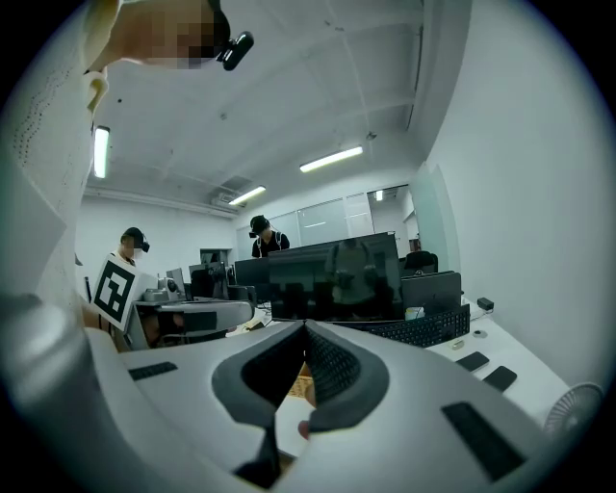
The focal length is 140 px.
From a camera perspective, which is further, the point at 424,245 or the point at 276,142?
the point at 276,142

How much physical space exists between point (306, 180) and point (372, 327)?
3502 mm

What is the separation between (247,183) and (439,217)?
446.3 centimetres

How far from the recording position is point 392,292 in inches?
19.86

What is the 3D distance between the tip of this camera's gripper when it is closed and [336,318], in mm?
547

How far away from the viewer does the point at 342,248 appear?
608 millimetres

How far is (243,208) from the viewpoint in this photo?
13.934 ft

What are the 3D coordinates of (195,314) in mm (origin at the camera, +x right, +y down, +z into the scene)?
(-114, 66, 118)

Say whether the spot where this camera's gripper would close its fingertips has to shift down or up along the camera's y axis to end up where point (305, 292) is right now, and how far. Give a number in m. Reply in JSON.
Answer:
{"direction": "down", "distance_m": 0.145}

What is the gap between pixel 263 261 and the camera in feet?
3.979

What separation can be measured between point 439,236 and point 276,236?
7.741ft

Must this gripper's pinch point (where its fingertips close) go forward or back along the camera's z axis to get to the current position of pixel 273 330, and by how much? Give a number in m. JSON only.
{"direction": "back", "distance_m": 0.023}

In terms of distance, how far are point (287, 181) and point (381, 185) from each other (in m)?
2.287

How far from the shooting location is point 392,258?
52.0cm

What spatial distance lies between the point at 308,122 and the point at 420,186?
2332mm

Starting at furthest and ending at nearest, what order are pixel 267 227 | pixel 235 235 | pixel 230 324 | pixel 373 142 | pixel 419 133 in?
1. pixel 235 235
2. pixel 373 142
3. pixel 419 133
4. pixel 267 227
5. pixel 230 324

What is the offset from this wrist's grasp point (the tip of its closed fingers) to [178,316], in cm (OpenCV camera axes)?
(-12.1, 1.3, 0.1)

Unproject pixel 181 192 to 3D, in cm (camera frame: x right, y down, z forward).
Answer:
(-330.7, -149.7, 294.1)

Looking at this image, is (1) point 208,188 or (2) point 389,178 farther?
(1) point 208,188

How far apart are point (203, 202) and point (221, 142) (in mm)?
2003

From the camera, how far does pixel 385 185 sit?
2.633 meters

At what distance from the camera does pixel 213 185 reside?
3.389 meters

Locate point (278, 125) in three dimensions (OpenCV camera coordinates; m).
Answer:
(-0.549, -2.313, 2.208)

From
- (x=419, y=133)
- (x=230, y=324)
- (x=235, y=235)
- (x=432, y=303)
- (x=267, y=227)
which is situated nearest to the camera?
(x=230, y=324)

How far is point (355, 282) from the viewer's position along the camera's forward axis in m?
0.568

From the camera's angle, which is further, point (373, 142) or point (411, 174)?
point (373, 142)

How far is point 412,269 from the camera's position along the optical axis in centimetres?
144.6
